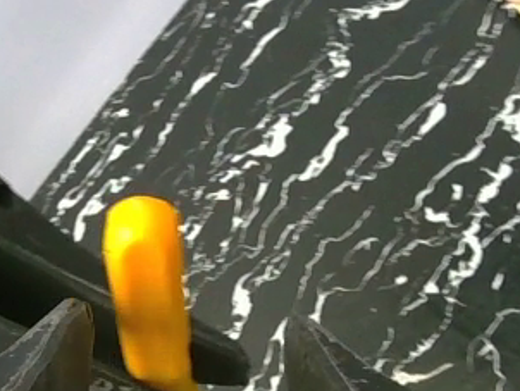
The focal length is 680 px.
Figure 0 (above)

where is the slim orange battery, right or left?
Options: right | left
left

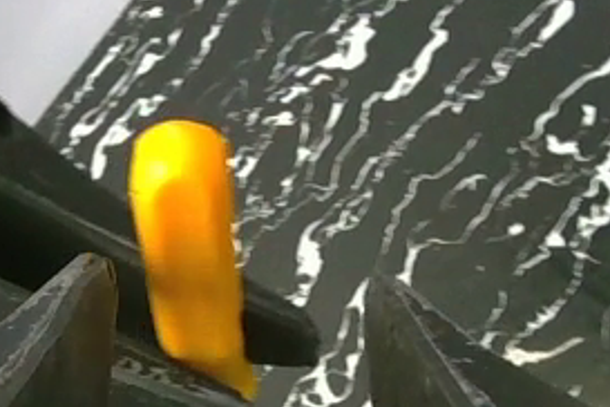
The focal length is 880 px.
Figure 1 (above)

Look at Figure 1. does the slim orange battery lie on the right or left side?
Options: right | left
left

